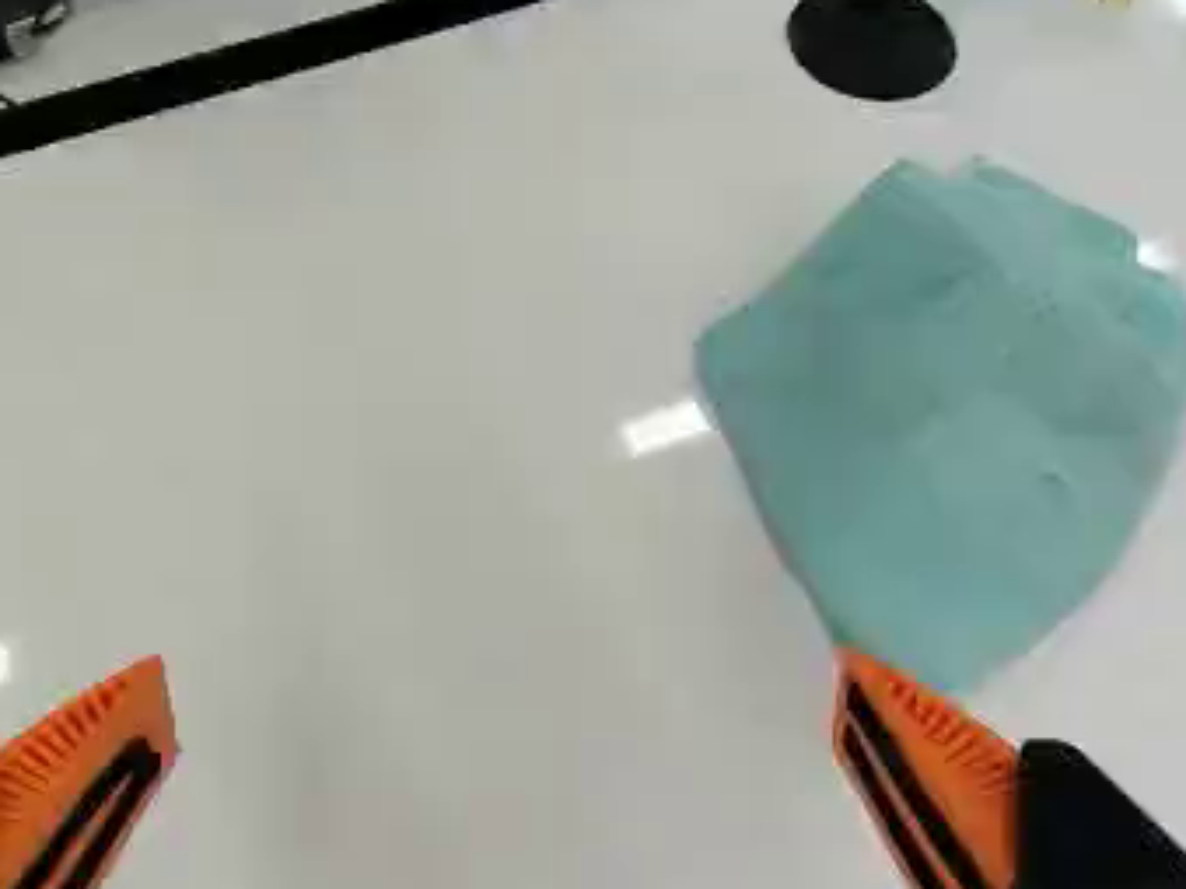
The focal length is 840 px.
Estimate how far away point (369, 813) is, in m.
0.300
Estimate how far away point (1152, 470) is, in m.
0.325
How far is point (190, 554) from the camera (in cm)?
33.8
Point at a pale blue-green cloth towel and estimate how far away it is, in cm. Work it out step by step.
Pixel: (960, 407)
Endpoints: (815, 245), (1105, 572)
Size in pixels = √((1105 - 815)² + (572 - 245)²) = 437 px
Real size ≈ 16.6 cm
Depth = focal length × real size / size in pixels = 840 × 16.6 / 437 = 31.9 cm
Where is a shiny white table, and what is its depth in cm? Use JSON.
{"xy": [404, 407], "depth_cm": 36.5}
